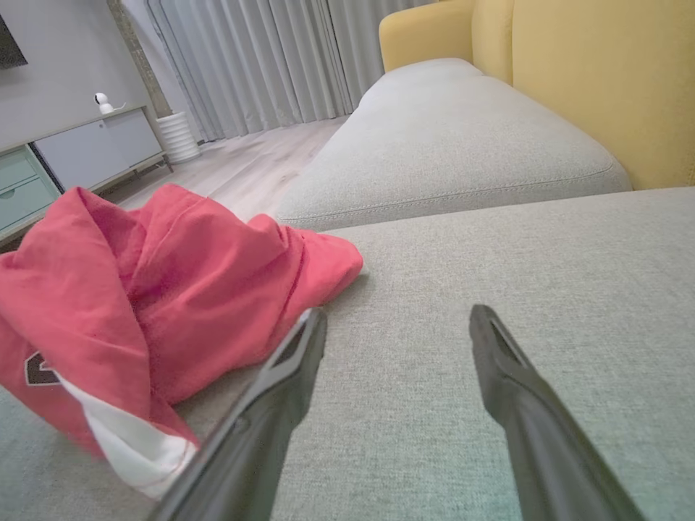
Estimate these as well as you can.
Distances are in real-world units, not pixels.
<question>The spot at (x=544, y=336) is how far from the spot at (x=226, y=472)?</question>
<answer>About 17.0 cm.</answer>
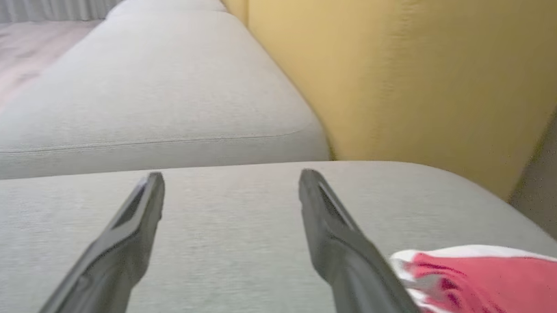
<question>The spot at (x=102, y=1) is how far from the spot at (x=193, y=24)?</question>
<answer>About 266.7 cm.</answer>
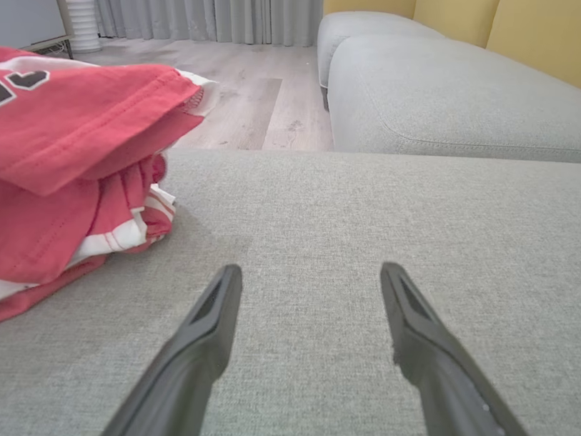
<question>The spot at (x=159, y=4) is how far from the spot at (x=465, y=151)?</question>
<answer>About 358.2 cm.</answer>
